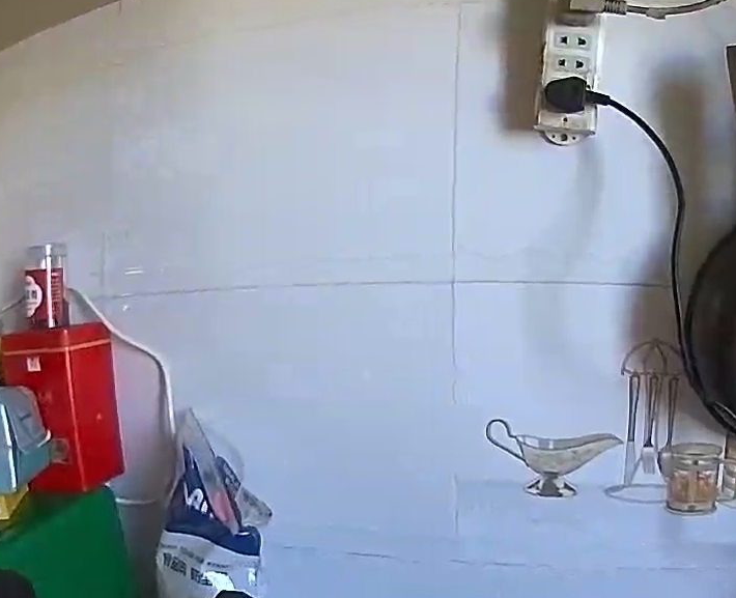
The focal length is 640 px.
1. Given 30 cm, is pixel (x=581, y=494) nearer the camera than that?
no
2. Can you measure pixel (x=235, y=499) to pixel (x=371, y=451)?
I'd say 155 mm.
